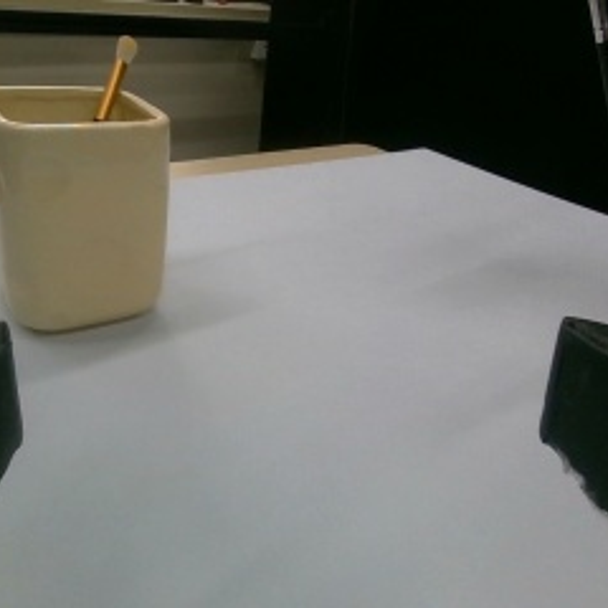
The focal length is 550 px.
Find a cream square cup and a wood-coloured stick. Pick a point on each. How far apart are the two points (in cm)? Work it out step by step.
Cream square cup: at (74, 201), depth ≈ 25.2 cm
Wood-coloured stick: at (117, 79), depth ≈ 30.3 cm
Difference across the image ≈ 7.7 cm
Depth difference = 30.3 - 25.2 = 5.1 cm
Straight-line distance = sqrt(difference across the image^2 + depth difference^2) = sqrt(7.7^2 + 5.1^2) = 9.2 cm
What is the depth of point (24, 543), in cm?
18.9
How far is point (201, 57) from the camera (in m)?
1.714
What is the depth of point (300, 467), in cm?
23.1
